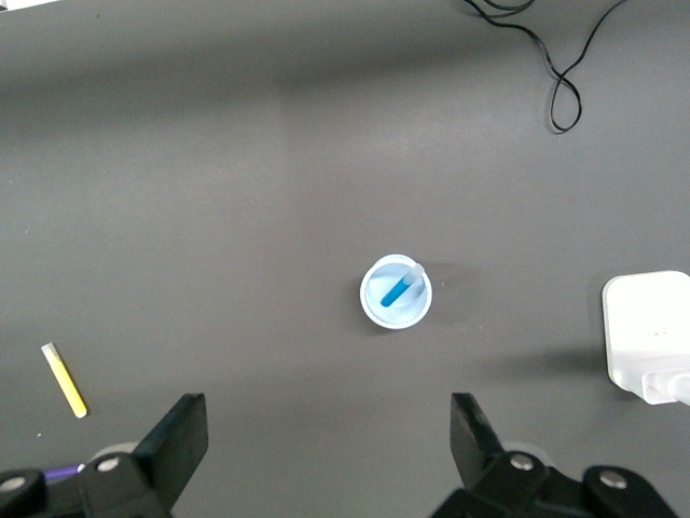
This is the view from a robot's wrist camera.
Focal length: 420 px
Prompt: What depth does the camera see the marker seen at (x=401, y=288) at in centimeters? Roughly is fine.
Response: 61 cm

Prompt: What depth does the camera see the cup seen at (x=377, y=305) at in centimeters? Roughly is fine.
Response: 61 cm

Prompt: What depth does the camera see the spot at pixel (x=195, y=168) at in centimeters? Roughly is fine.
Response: 64 cm

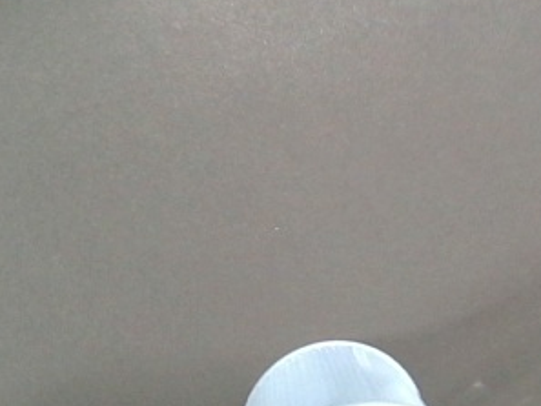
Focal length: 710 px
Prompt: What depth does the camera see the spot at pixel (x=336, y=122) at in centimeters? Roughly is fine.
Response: 31 cm

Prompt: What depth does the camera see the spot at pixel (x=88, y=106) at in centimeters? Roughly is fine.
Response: 30 cm

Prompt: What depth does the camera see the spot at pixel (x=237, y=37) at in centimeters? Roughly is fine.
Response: 30 cm

